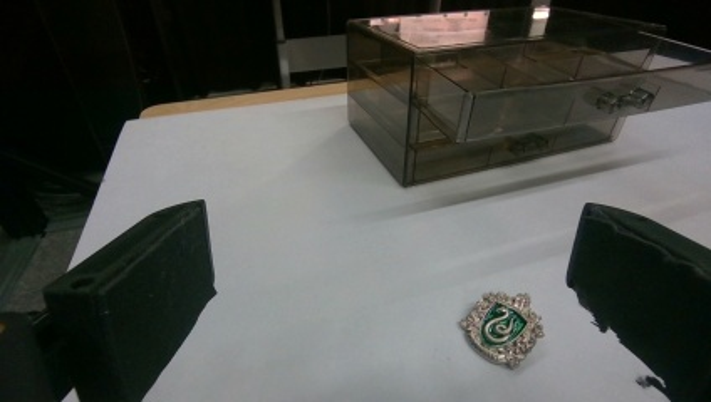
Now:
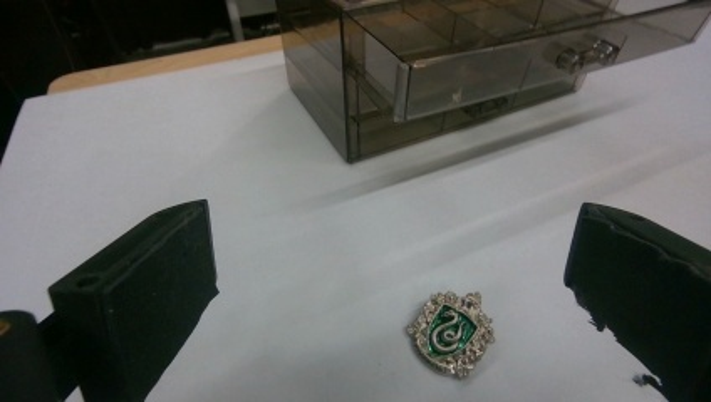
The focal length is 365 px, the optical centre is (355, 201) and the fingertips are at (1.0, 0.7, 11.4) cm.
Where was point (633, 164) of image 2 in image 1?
[671, 205]
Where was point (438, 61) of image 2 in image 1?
[499, 92]
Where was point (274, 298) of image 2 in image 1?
[338, 290]
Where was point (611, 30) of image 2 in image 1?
[645, 82]
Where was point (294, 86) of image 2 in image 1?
[353, 122]
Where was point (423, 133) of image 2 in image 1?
[470, 166]
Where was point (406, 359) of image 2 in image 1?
[460, 348]
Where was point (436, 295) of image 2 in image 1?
[488, 294]
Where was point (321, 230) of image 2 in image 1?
[379, 238]
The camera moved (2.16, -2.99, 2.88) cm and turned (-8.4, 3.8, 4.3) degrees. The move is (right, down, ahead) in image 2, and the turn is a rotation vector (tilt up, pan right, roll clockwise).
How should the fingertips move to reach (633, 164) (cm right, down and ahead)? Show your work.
In image 1: (671, 205)
Lens distortion: small
With the camera's turn undone = (671, 205) rotated by (8.4, -3.8, -4.3) degrees = (632, 130)
Parallax in y = 130 − 164 = -34 px
Pixels from centre = 130 − 201 = -71 px
Depth = (focal length × move down − pixels from centre × move ahead) ÷ parallax = (365 × (-2.99) − (-71) × 2.88) ÷ (-34) = (-1091.35 − (-204.48)) ÷ (-34) = -886.87 ÷ (-34) = 26.1 cm
Right of the camera = (x − centre x) × depth ÷ focal length = (633 − 355) × 26.1 ÷ 365 = 19.9 cm
Down from the camera = (y − centre y) × depth ÷ focal length = (164 − 201) × 26.1 ÷ 365 = -2.6 cm
From the fingertips = (right, down, depth) − fingertips = (19.9, -2.6, 26.1) − (1.0, 0.7, 11.4) = (18.9, -3.3, 14.7) cm
If I closed now, would that point be between the fingertips? no
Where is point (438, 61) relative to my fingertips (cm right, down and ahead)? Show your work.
In image 1: (499, 92)
Lens distortion: small
With the camera's turn undone = (499, 92) rotated by (8.4, -3.8, -4.3) degrees = (468, 24)
Parallax in y = 24 − 61 = -37 px
Pixels from centre = 24 − 201 = -177 px
Depth = (focal length × move down − pixels from centre × move ahead) ÷ parallax = (365 × (-2.99) − (-177) × 2.88) ÷ (-37) = (-1091.35 − (-509.76)) ÷ (-37) = -581.59 ÷ (-37) = 15.7 cm
Right of the camera = (x − centre x) × depth ÷ focal length = (438 − 355) × 15.7 ÷ 365 = 3.6 cm
Down from the camera = (y − centre y) × depth ÷ focal length = (61 − 201) × 15.7 ÷ 365 = -6.0 cm
From the fingertips = (right, down, depth) − fingertips = (3.6, -6.0, 15.7) − (1.0, 0.7, 11.4) = (2.6, -6.7, 4.3) cm
If I closed now, would that point be between the fingertips? no
